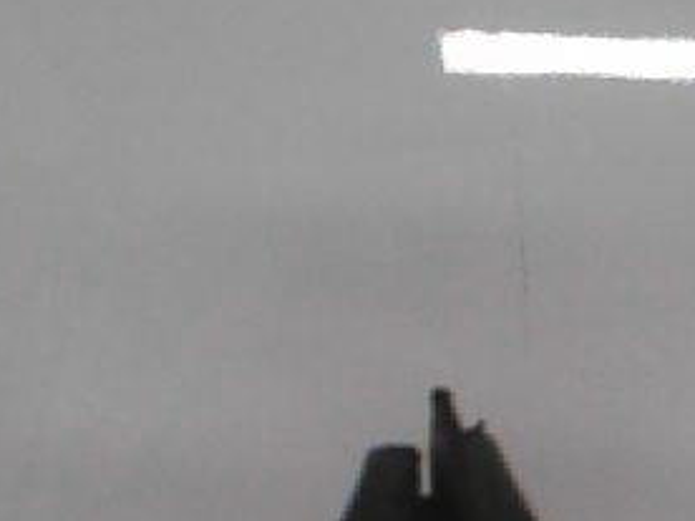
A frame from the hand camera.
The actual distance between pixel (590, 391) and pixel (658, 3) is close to 98 mm.
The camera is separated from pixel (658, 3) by 298 mm.
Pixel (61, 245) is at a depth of 323 mm.
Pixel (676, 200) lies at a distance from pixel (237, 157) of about 110 mm.
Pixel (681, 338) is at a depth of 307 mm.
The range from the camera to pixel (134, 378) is 324 mm.
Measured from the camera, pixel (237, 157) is 315 mm away.
